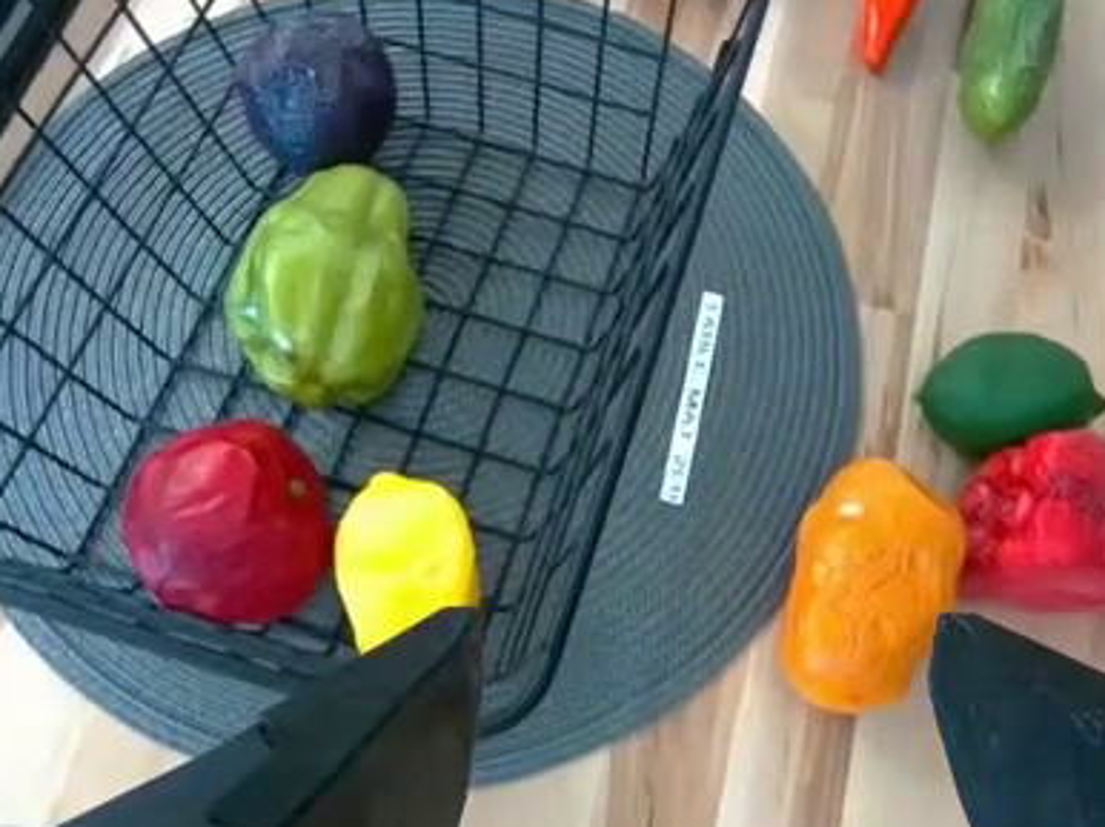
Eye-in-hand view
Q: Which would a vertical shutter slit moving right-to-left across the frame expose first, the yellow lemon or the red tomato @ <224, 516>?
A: the yellow lemon
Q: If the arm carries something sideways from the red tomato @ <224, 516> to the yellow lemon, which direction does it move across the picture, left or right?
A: right
